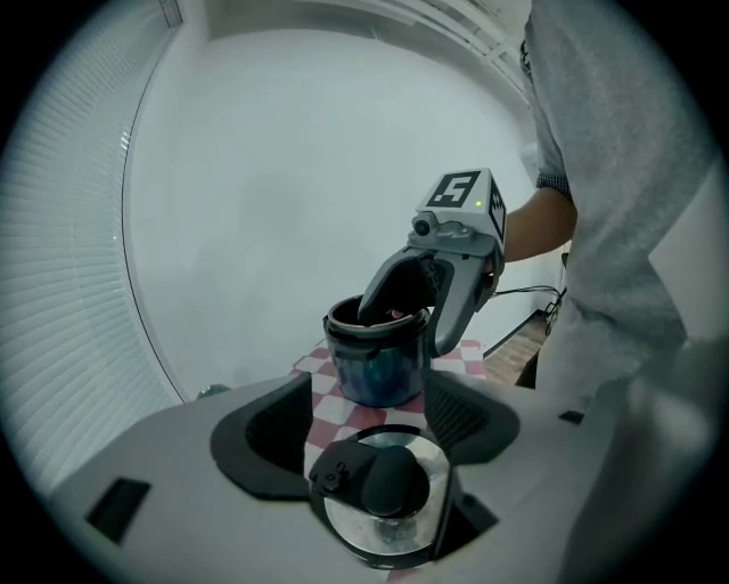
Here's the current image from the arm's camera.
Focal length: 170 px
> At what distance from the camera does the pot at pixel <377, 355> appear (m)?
0.30 m.
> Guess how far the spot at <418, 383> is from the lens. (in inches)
14 in.
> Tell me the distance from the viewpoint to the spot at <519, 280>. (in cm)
125 cm.
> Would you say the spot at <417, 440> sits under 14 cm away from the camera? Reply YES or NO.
NO.
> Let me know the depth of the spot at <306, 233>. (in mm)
659 mm.
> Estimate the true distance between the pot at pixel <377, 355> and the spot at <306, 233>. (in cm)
56 cm.
